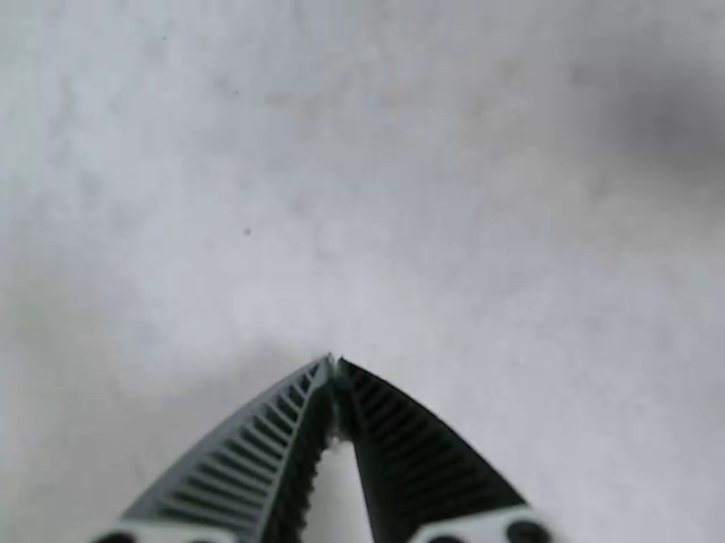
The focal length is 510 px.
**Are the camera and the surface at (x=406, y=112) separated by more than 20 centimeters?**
No

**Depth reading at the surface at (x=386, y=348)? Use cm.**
14.0 centimeters

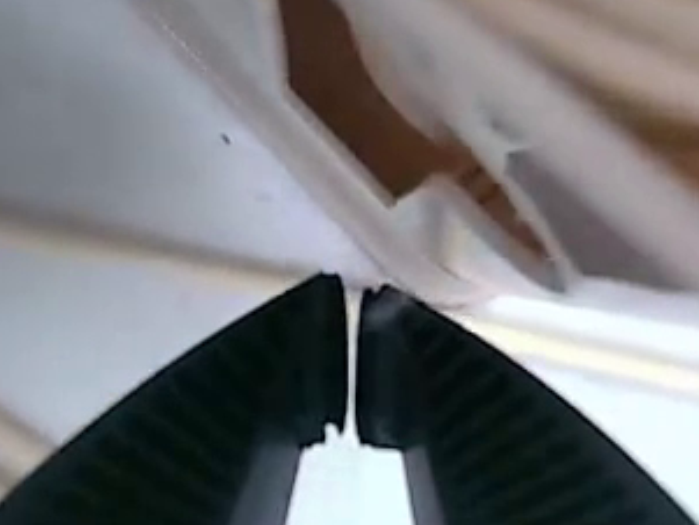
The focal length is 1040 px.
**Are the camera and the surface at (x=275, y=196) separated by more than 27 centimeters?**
No

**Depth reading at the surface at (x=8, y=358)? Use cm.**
19.6 centimeters

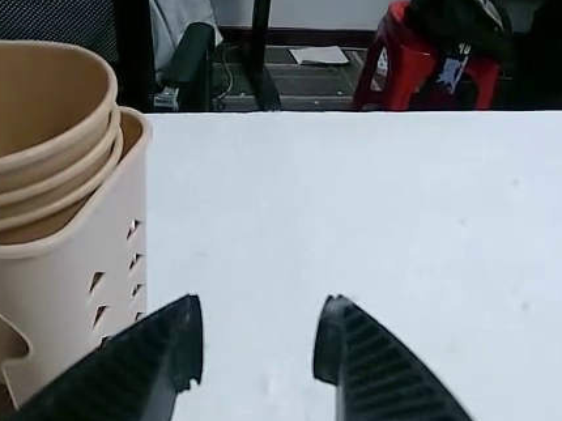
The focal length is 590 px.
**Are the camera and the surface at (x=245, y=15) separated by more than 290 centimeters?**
No

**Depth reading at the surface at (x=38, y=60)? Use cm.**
18.3 centimeters

